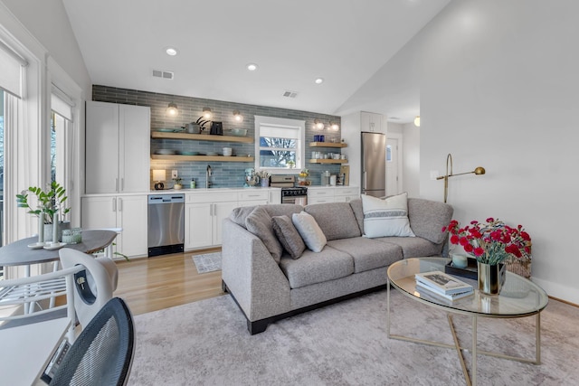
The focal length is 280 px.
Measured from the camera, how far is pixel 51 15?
2.50 metres

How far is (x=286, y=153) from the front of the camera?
574 centimetres

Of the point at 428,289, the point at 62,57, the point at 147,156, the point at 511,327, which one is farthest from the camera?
the point at 147,156

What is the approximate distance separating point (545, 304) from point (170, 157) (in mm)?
4472

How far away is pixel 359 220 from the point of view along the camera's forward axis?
3.28 meters

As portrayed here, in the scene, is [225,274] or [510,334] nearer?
[510,334]

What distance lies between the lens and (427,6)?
350 centimetres

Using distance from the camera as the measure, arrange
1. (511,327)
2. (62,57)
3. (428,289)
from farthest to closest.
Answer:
(62,57) > (511,327) > (428,289)

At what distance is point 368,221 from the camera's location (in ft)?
10.4

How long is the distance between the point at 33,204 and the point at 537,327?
3732 millimetres

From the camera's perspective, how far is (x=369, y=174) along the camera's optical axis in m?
5.83

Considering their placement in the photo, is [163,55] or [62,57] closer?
[62,57]

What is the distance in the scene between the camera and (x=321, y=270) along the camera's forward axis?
2.27m

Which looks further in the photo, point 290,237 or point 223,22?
point 223,22

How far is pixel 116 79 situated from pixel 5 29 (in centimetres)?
235

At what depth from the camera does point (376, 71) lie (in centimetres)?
458

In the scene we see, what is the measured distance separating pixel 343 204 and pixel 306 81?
243 cm

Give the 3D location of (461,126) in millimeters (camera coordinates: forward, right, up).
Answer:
(3434, 2133, 828)

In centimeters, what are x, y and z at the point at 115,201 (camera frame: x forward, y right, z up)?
(371, -233, -11)

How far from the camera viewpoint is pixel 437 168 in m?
3.75

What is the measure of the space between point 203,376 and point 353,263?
4.70 feet

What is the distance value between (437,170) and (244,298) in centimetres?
306

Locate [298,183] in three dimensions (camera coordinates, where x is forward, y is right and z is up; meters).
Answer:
(5.69, 0.18, 0.19)
